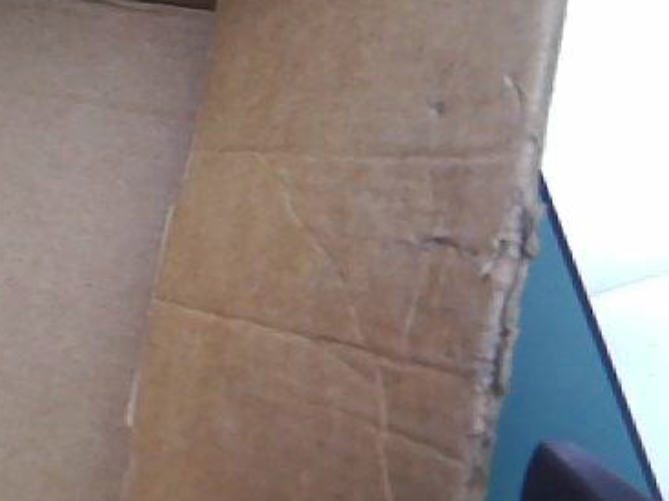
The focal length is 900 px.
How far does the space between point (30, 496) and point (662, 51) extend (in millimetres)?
221

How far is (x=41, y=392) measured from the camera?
0.25 meters

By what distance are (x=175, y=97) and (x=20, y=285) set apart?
7.1 cm

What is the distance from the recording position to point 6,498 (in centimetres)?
25.3

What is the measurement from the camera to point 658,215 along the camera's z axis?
26.6 cm

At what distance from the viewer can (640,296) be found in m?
0.27

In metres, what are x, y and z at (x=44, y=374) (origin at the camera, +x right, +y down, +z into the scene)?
(-0.084, 0.036, 0.255)

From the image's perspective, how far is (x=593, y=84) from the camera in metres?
0.27

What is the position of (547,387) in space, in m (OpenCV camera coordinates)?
(0.059, 0.038, 0.261)

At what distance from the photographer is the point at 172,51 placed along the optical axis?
260 mm

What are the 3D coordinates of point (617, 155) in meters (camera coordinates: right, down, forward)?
(0.079, -0.027, 0.269)

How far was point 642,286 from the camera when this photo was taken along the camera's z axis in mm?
265

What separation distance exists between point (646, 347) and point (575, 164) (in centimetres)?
5.5

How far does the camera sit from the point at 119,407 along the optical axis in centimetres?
25.3

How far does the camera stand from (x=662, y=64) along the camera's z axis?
0.884 feet
